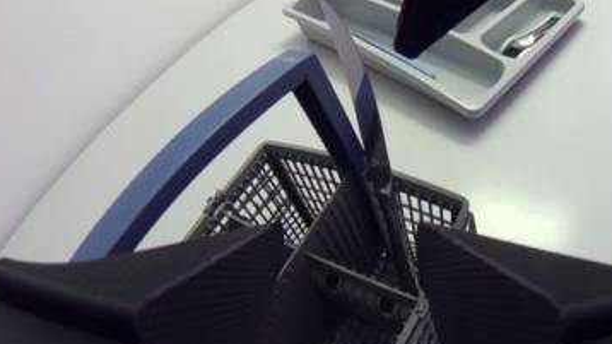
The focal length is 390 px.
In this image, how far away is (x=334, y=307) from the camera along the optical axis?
0.252 m

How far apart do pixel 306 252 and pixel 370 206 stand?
2.23 inches

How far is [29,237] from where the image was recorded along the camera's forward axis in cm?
50.9

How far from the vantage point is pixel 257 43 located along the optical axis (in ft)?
2.061

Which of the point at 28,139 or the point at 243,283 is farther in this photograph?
the point at 28,139

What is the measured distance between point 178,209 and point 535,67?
0.453 metres

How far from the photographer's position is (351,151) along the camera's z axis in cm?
21.0

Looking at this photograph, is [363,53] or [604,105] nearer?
[604,105]

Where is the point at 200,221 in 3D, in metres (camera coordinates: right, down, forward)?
(-0.069, 0.033, 0.246)

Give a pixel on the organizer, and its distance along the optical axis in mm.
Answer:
[382, 59], 416 mm

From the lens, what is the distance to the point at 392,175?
0.216 meters

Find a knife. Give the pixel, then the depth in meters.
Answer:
(363, 106), 0.202 meters

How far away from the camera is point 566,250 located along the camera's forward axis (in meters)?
0.256

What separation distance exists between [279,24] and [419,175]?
0.425m

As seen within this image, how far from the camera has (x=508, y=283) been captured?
52 millimetres

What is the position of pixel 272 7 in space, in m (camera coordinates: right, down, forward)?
(-0.070, -0.317, 0.707)

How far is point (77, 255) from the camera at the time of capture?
111mm

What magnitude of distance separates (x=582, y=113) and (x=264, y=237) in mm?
383

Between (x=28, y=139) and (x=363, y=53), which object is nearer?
(x=363, y=53)
